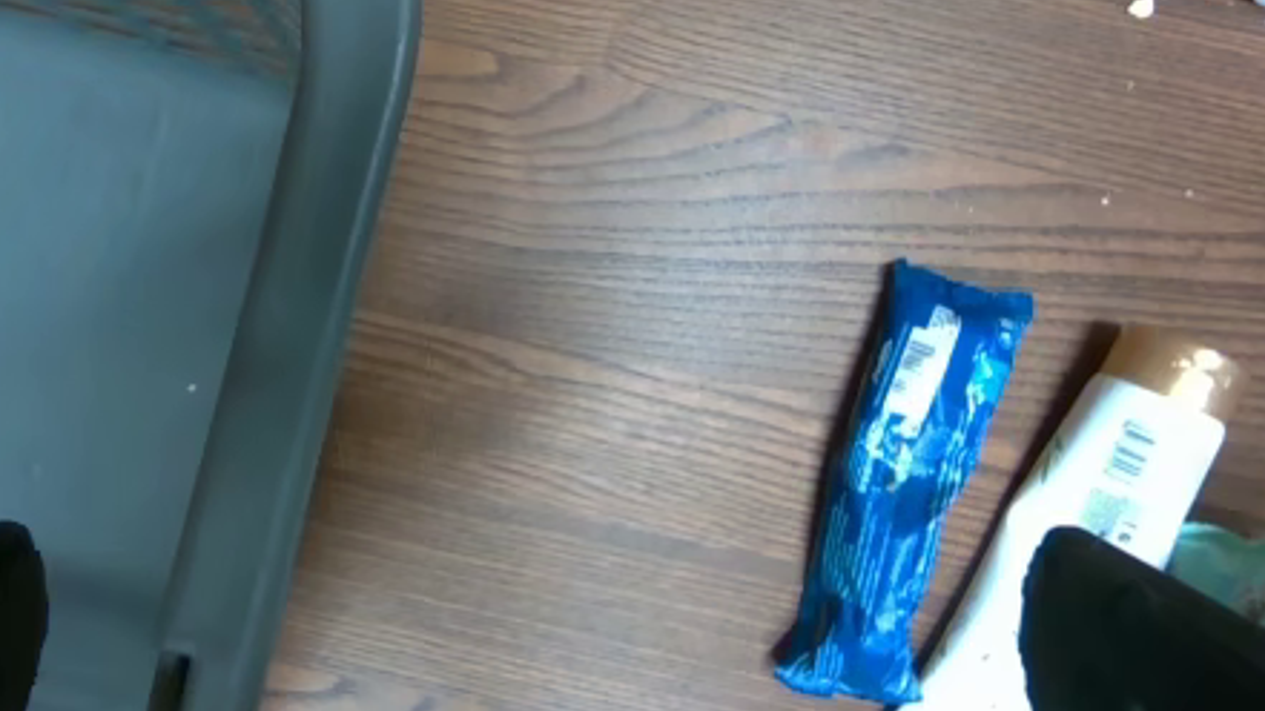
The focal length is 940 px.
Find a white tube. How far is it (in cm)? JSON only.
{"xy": [1111, 485], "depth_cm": 37.3}
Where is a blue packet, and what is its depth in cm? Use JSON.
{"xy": [953, 331], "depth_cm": 38.4}
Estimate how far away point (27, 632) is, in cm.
9.3
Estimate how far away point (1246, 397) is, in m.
0.41
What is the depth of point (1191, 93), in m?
0.41
